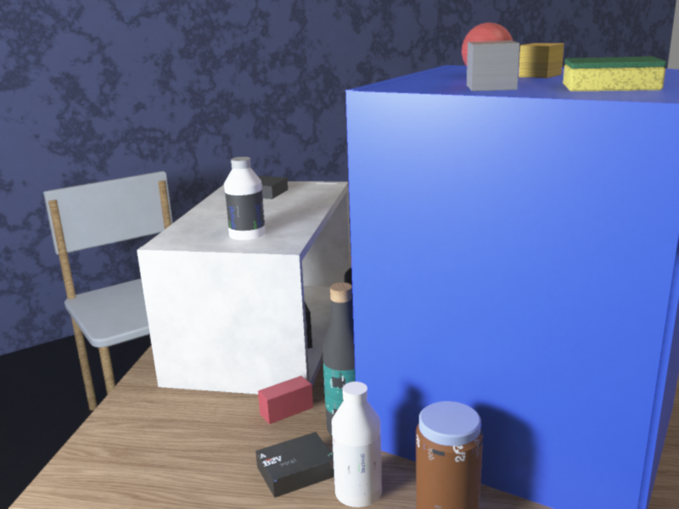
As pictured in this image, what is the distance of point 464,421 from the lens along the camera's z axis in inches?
30.43

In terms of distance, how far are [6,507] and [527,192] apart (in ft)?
6.522

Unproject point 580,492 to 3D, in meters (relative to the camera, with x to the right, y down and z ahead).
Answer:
(0.291, 0.287, 0.808)

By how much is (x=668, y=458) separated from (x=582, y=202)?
44.7cm

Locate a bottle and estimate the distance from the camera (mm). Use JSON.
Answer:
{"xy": [356, 449], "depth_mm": 820}

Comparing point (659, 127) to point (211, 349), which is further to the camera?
point (211, 349)

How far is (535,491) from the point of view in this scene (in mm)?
842

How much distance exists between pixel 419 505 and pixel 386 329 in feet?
0.720

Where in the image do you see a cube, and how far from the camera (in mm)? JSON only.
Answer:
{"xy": [492, 65], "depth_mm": 743}

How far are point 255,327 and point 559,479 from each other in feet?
1.632

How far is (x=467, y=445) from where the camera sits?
0.757 metres

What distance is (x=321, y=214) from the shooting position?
3.914ft

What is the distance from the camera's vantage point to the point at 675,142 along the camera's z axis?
63.2 centimetres

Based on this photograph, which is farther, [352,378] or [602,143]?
[352,378]

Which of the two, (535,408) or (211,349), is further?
(211,349)

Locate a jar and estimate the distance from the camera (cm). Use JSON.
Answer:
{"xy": [448, 457], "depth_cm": 75.5}

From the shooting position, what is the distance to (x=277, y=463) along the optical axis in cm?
89.2

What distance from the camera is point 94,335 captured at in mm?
2094

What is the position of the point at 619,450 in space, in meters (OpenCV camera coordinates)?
(0.319, 0.223, 0.764)

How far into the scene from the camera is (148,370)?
1.193 m
